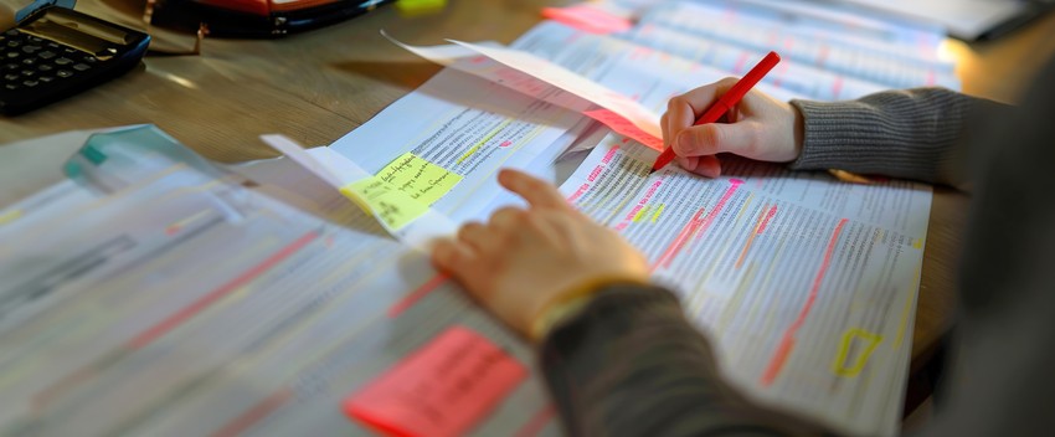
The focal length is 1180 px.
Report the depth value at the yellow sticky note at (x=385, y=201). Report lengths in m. It's roughly 0.813 m from the lens.
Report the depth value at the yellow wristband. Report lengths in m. It's roughly 0.697 m from the lens.
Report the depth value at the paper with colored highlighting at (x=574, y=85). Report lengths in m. It's roughly 0.992 m from the lens.
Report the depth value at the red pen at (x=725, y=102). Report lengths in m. It's roughly 0.926 m from the lens.
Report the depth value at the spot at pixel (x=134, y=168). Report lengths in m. It's roughly 0.793 m from the lens.
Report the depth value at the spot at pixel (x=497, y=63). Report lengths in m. It's roughly 1.014 m from the lens.
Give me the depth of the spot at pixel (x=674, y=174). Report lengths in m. The depth is 0.913 m.
